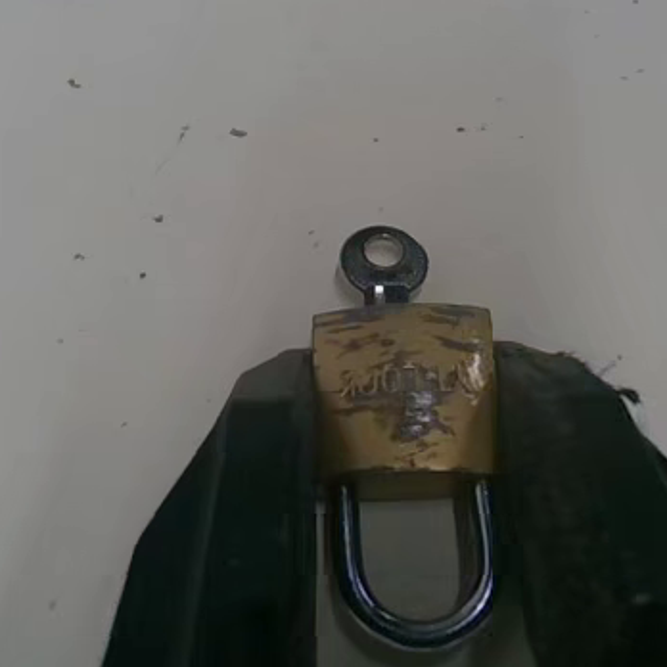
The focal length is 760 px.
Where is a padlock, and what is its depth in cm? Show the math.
Position in the image: (405, 374)
Edges: (404, 232), (404, 646)
Apparent size = 646 - 232 = 414 px
True size ≈ 5.3 cm
Depth = focal length * true size / apparent size = 760 * 5.3 / 414 = 9.7 cm
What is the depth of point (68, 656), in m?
0.085
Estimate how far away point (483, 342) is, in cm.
9.4
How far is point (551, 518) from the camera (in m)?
0.072
